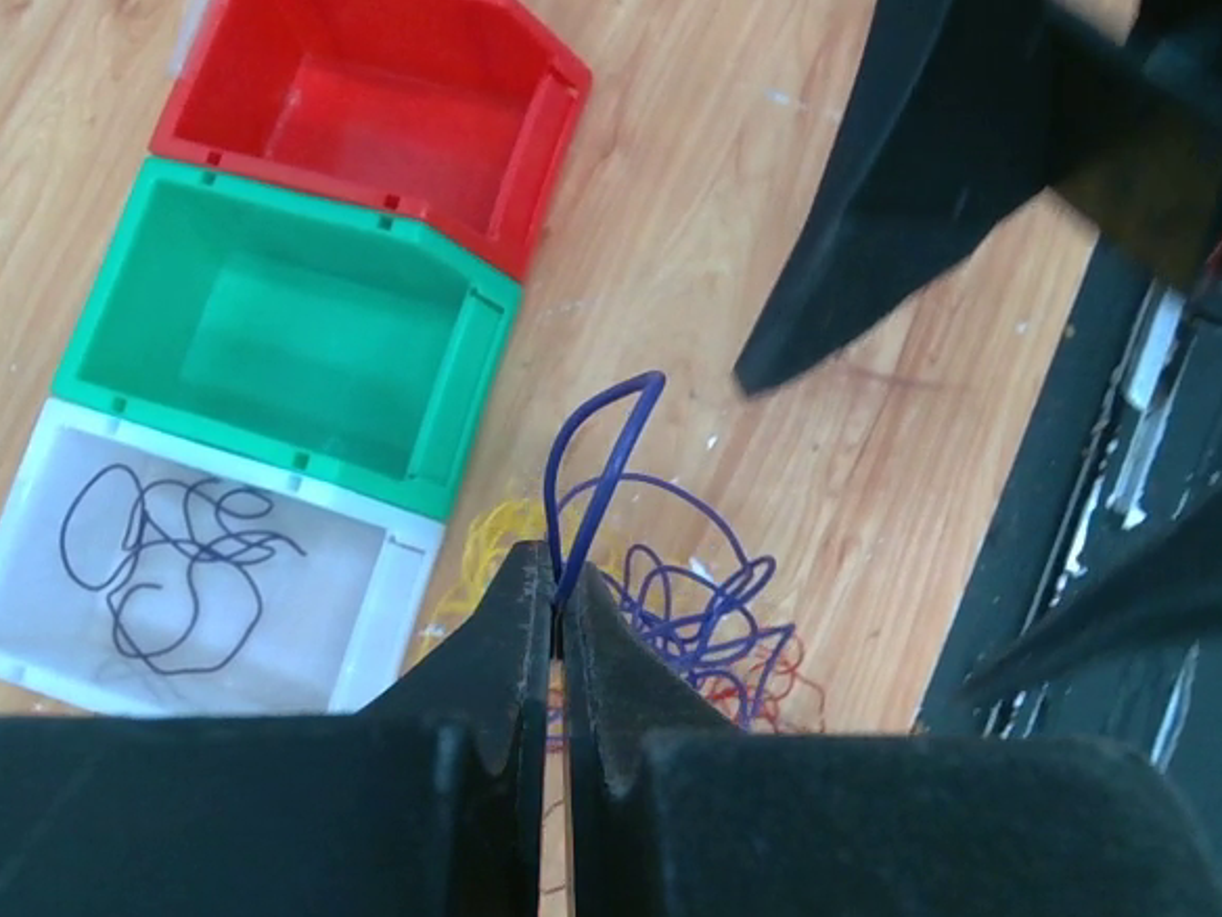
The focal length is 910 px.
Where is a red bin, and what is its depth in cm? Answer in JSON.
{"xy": [381, 91], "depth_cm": 50.1}
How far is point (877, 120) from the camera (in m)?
0.158
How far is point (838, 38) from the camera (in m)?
0.486
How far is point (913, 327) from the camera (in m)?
0.454
